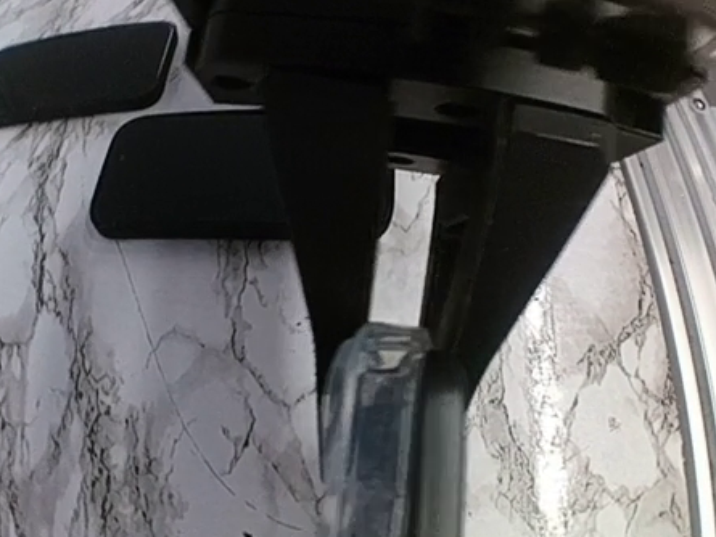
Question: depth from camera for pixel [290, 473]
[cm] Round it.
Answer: roughly 21 centimetres

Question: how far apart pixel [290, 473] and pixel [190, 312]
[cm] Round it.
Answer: roughly 9 centimetres

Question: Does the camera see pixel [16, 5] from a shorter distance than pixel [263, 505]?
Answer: no

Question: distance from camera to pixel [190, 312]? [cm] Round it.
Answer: roughly 24 centimetres

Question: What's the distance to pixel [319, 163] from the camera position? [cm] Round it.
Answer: roughly 9 centimetres

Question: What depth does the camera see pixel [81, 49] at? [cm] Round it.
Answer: roughly 31 centimetres

